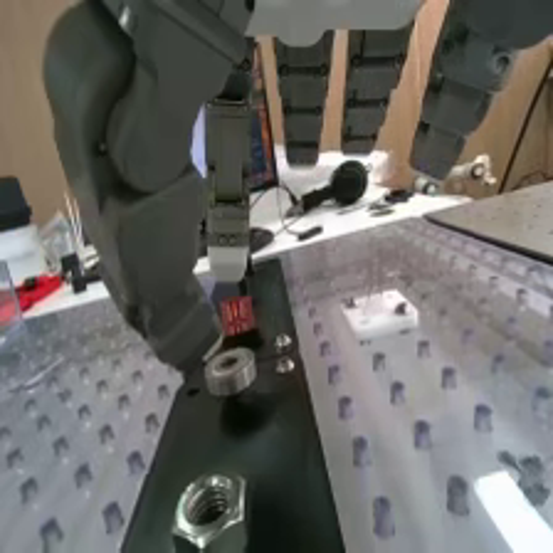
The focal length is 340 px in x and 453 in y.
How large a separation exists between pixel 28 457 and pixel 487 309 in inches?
10.13

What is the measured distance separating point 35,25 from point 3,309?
2744 millimetres

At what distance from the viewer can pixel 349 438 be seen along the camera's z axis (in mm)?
137

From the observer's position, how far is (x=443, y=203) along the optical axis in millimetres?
770

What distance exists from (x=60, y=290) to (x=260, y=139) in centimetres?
63.1

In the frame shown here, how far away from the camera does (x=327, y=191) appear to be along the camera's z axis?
1.030 metres

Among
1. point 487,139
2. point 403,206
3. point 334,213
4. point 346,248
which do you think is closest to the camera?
point 346,248

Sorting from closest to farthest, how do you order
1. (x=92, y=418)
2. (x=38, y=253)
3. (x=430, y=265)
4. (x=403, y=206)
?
1. (x=92, y=418)
2. (x=430, y=265)
3. (x=403, y=206)
4. (x=38, y=253)

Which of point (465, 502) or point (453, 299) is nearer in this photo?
point (465, 502)

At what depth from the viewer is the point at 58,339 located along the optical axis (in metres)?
0.327

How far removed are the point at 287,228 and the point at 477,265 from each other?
0.668 metres

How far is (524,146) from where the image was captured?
2.620m

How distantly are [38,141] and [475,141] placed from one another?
3.255 meters

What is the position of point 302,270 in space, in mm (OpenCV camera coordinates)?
(22, -4, 339)

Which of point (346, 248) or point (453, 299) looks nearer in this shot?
point (453, 299)

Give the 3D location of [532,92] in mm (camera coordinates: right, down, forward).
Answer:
(1915, -1048, 2551)

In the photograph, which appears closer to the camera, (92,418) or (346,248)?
(92,418)

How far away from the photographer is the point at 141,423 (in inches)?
6.99

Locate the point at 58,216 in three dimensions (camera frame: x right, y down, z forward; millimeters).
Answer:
(-714, -144, 1079)

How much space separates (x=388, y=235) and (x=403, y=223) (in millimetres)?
48

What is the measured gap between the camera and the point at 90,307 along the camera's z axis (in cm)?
40.3

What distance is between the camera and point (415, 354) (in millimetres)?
175

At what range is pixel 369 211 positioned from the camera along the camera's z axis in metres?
0.872
